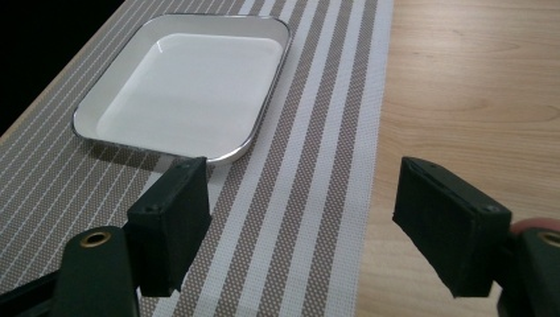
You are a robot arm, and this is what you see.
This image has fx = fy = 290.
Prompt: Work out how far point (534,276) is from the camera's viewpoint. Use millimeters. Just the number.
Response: 54

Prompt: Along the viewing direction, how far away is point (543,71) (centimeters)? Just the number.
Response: 20.4

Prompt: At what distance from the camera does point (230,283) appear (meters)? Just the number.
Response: 0.159

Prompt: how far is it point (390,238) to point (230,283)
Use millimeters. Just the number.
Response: 93

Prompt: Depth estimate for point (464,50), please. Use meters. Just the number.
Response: 0.225

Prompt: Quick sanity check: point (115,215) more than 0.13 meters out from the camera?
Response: Yes.

